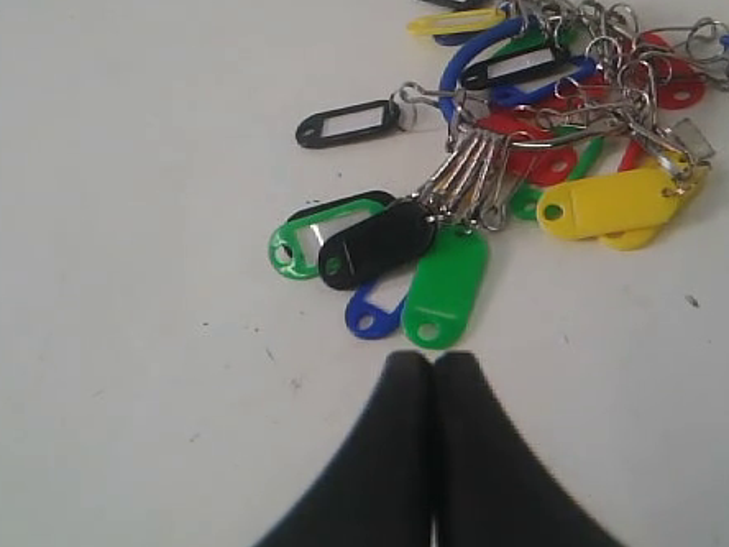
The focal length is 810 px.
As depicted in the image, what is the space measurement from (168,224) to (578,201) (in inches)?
6.58

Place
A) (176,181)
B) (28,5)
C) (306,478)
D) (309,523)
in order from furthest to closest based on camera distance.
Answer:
(28,5) → (176,181) → (306,478) → (309,523)

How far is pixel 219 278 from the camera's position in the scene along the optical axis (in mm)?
312

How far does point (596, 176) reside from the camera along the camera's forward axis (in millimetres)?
275

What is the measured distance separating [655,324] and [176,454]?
0.16m

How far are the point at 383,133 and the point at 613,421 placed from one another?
0.512 feet

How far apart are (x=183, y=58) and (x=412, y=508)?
37.1cm

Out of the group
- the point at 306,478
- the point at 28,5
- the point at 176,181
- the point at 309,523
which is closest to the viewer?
the point at 309,523

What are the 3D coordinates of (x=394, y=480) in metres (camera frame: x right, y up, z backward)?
(0.003, -0.021, -0.085)

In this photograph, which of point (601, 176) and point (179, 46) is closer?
point (601, 176)

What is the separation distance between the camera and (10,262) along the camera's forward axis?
0.35 m

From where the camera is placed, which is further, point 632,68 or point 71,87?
point 71,87

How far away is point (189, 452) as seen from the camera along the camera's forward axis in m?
0.27

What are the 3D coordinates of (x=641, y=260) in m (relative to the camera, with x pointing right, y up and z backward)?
(0.091, 0.004, -0.263)

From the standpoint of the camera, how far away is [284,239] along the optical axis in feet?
0.98

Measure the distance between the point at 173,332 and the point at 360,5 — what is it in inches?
7.68

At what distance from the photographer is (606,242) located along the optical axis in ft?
0.88

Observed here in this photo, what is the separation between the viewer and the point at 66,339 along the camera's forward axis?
0.32 m

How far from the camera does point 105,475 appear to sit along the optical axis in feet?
0.90

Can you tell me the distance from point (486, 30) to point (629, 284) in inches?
5.76

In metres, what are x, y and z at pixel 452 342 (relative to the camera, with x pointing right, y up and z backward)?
(0.029, -0.022, -0.264)

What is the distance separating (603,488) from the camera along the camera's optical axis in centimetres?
22.4

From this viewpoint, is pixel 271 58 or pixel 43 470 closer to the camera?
pixel 43 470
